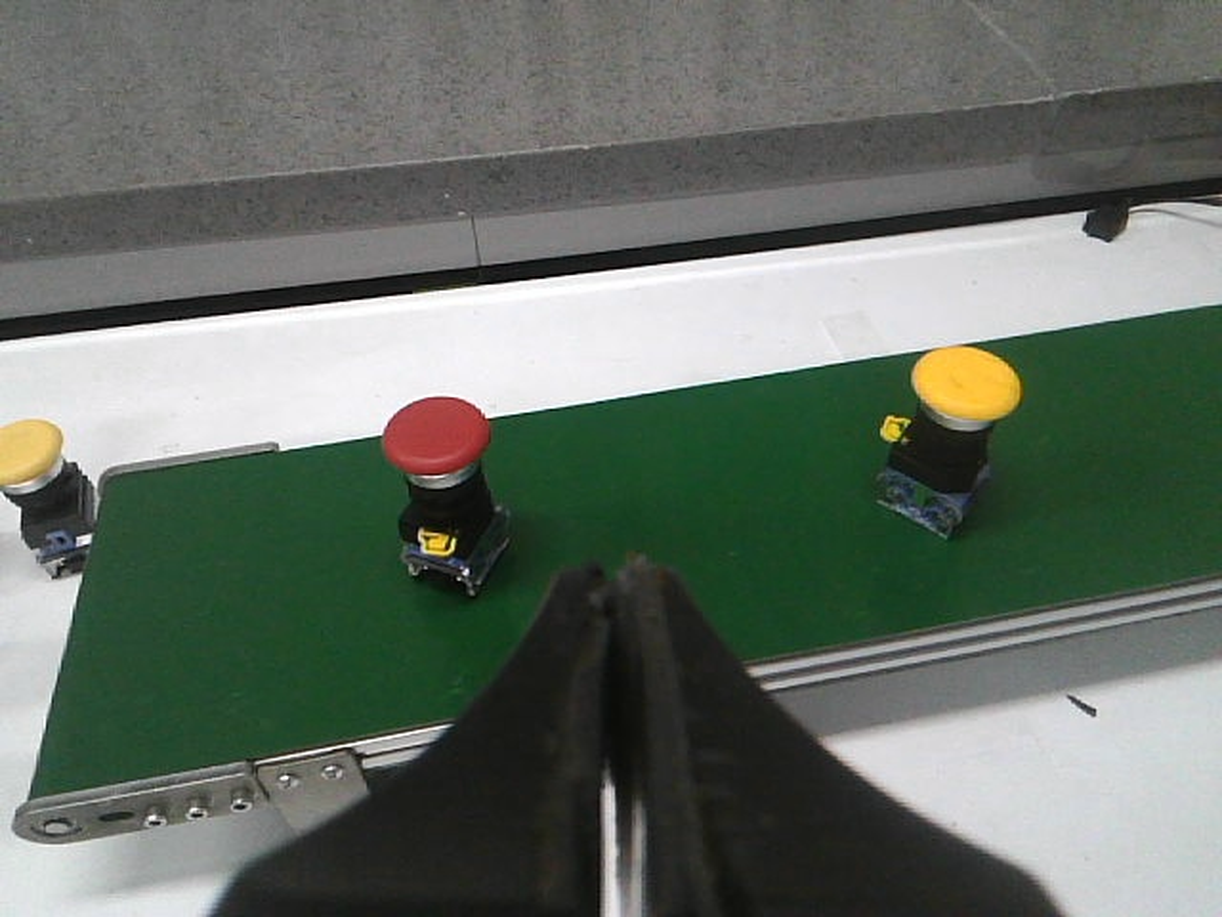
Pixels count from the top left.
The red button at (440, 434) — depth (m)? Looks like 0.328 m.
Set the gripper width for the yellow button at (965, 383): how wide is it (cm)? roughly 3.8 cm
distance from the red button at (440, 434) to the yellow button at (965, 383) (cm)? The distance is about 19.1 cm.
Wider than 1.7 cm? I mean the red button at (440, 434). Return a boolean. True
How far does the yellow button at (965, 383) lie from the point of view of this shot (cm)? It's roughly 34.3 cm from the lens.
